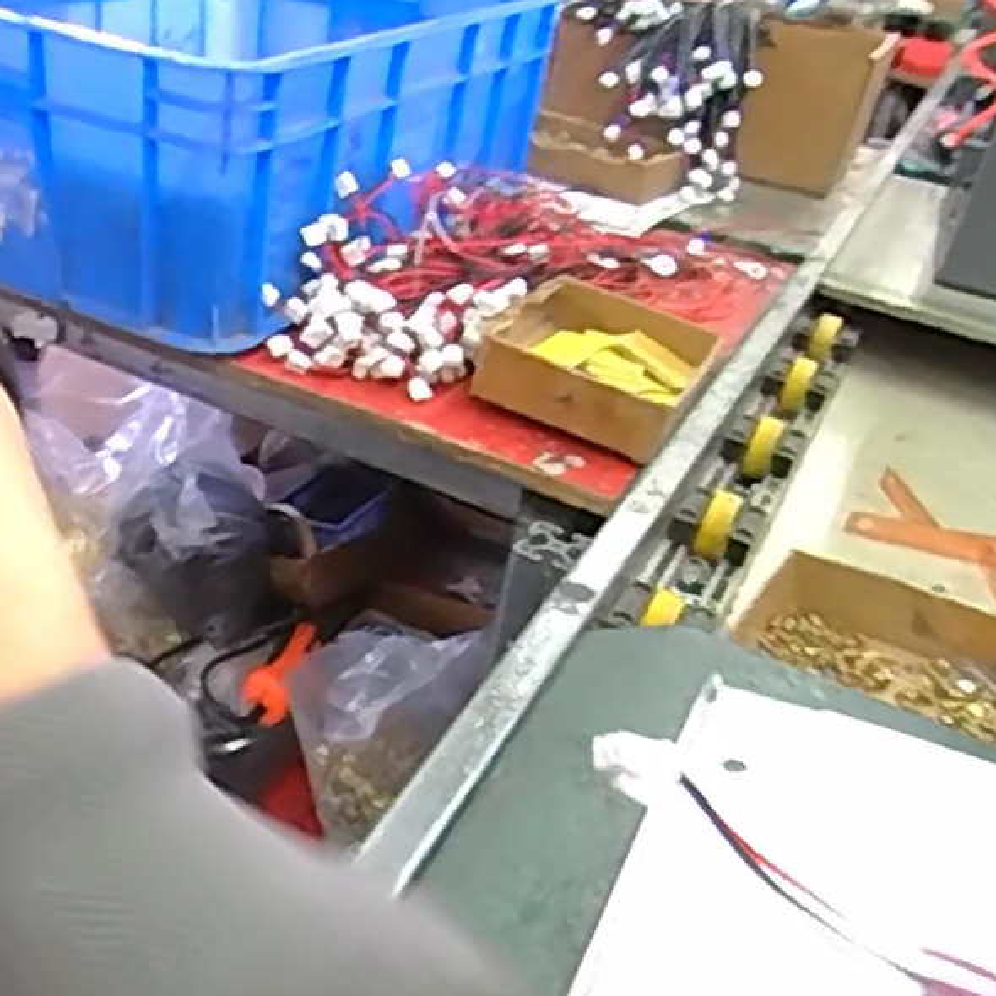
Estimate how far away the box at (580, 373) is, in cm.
83.6
